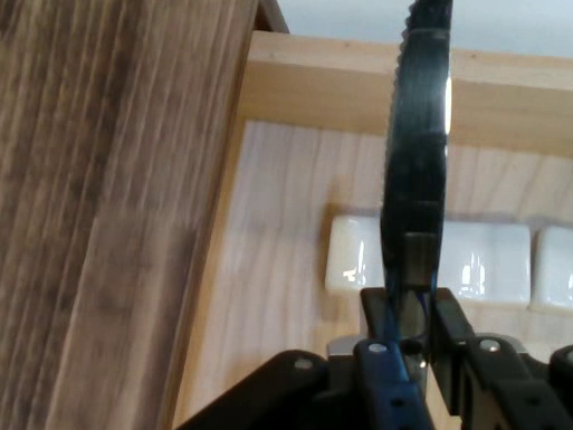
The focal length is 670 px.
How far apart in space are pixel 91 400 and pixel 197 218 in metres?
0.086

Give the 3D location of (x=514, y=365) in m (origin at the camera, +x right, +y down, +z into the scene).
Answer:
(0.043, 0.029, 0.130)

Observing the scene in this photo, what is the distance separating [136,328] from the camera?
282mm

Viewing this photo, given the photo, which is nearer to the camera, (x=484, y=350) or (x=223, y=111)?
(x=484, y=350)

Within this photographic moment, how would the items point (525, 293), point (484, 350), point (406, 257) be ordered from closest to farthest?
point (484, 350) < point (406, 257) < point (525, 293)

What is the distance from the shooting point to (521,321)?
360 millimetres

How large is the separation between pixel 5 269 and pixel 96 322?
5.0cm

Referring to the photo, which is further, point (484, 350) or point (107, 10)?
point (107, 10)

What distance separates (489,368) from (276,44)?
8.97 inches

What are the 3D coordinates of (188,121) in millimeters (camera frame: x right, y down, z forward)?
(-44, -42, 299)

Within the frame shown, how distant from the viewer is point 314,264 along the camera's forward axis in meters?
0.388

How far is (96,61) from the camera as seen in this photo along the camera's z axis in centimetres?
31.3

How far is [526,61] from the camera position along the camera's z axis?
0.982ft

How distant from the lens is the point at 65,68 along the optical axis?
314 mm

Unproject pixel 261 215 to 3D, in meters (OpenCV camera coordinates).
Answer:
(-0.015, 0.000, 0.400)

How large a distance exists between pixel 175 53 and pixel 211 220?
0.079 metres

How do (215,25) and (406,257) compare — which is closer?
(406,257)

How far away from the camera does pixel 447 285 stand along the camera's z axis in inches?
13.79

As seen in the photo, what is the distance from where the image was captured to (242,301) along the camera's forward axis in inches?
15.45

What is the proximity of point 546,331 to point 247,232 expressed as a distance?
0.566 ft

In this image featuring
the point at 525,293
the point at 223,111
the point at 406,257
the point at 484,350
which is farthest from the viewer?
the point at 525,293

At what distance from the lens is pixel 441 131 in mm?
154
